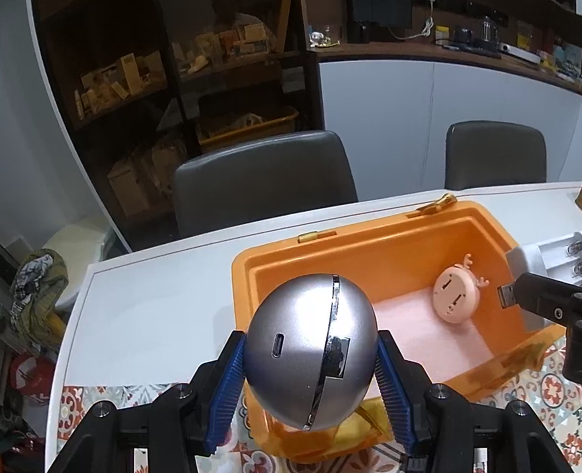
Looking at the egg at pixel (x=311, y=351) and pixel (x=142, y=69), the camera sits closer to the egg at pixel (x=311, y=351).
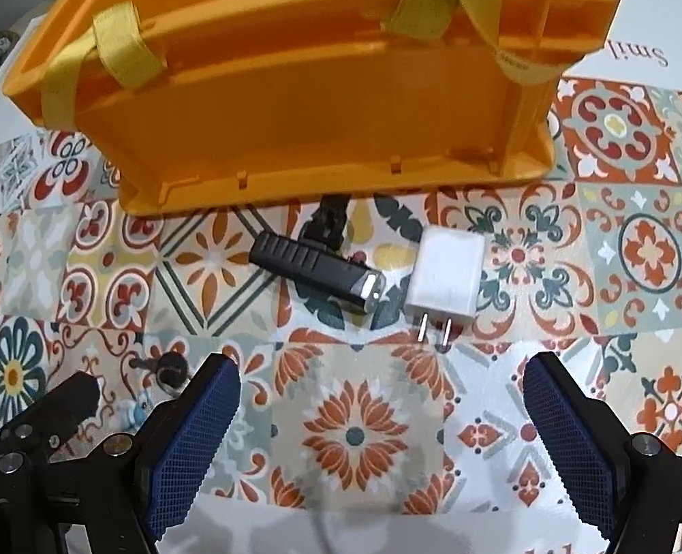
Looking at the orange crate at pixel (x=307, y=51) and the white charger at pixel (x=443, y=286), the camera sits closer to the orange crate.
